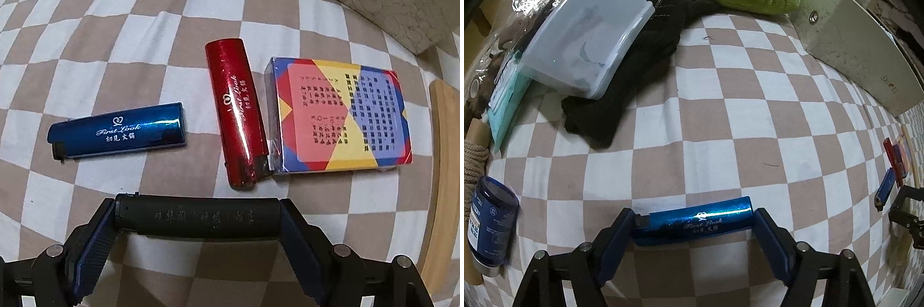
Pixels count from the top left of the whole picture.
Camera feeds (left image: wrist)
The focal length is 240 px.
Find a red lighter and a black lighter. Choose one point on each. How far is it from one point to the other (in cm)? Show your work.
Red lighter: pixel (237, 116), depth: about 11.7 cm
Black lighter: pixel (198, 219), depth: about 10.4 cm
Difference in the image plane: about 5.1 cm
Depth difference = 11.7 - 10.4 = 1.3 cm
Straight-line distance = sqrt(difference in the image plane^2 + depth difference^2) = sqrt(5.1^2 + 1.3^2) = 5.3 cm
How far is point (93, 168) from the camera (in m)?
0.125
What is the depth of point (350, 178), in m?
0.114
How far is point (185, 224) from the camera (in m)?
0.104
